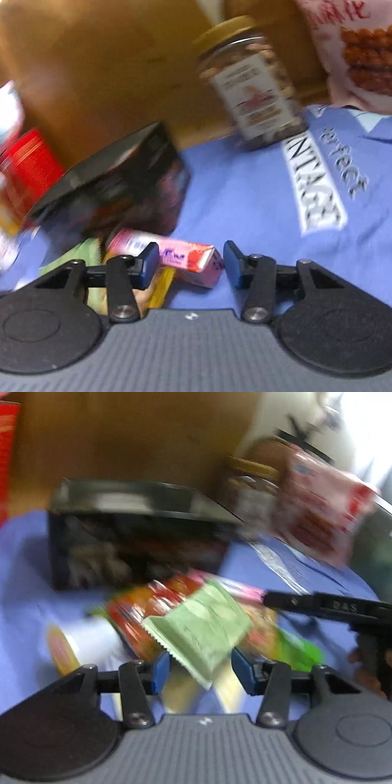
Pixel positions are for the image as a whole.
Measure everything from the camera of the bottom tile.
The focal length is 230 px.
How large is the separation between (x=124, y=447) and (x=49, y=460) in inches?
4.94

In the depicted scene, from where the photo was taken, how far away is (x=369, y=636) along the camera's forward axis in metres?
0.16

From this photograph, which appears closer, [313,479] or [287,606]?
[287,606]

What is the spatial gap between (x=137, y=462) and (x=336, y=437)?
0.52 meters

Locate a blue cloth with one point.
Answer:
(3,585)

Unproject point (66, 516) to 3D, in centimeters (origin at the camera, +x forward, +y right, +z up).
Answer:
(13.9, -9.5, 5.3)

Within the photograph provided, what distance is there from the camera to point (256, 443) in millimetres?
371

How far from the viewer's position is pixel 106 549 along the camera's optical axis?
0.17 metres

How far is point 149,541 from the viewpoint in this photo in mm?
188

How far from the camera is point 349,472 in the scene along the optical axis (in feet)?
1.65

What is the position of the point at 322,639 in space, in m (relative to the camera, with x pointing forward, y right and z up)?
(0.247, 0.160, -0.064)

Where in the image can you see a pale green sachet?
[200, 630]

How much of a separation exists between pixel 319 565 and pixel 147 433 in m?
0.42

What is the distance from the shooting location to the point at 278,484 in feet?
1.44

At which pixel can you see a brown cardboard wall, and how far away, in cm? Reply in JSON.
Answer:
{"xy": [126, 437], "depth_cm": 28.5}

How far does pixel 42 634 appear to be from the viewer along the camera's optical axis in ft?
0.47

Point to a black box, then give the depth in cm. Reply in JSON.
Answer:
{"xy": [136, 534], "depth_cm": 17.7}

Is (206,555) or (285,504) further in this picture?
(285,504)

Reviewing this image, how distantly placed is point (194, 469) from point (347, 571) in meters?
0.43

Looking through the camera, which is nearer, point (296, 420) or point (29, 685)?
point (29, 685)

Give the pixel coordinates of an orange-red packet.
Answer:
[142,615]

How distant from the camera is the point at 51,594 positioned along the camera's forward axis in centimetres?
17.5
